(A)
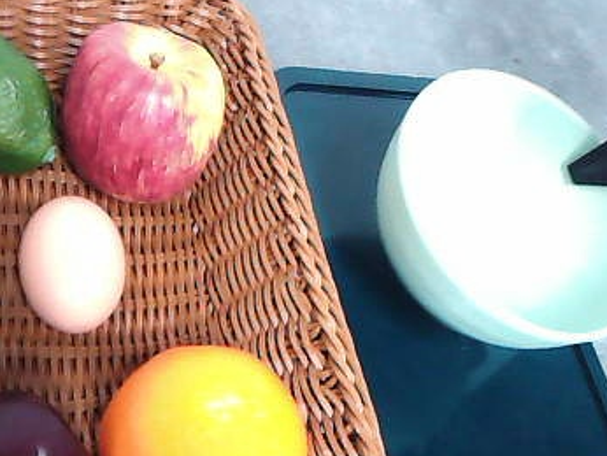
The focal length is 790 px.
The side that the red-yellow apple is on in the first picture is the left.
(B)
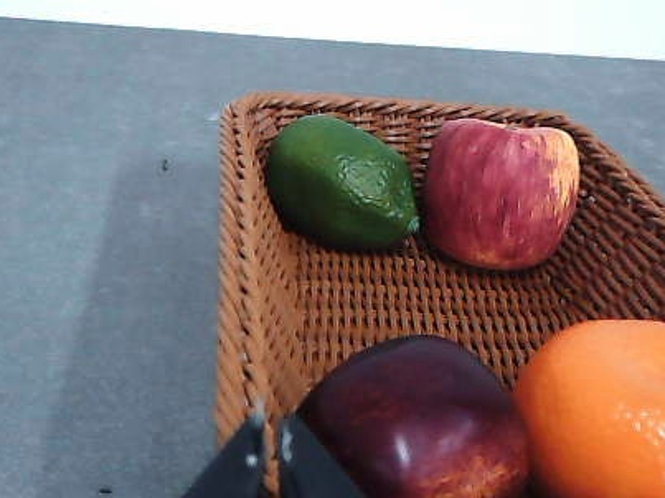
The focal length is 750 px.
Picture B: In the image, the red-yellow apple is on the right.
